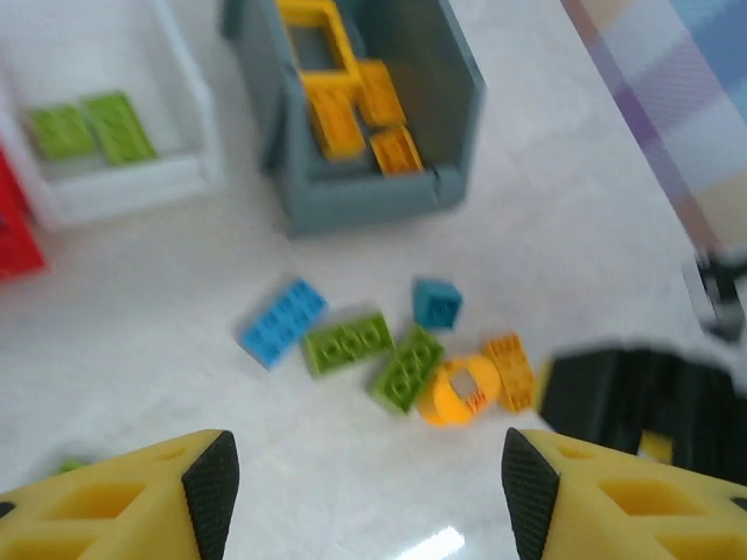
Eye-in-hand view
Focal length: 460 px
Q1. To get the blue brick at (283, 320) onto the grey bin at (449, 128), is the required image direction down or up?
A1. Up

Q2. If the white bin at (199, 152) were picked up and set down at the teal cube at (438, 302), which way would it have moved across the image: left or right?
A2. Right

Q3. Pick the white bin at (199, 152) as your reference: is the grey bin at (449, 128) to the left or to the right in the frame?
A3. Right

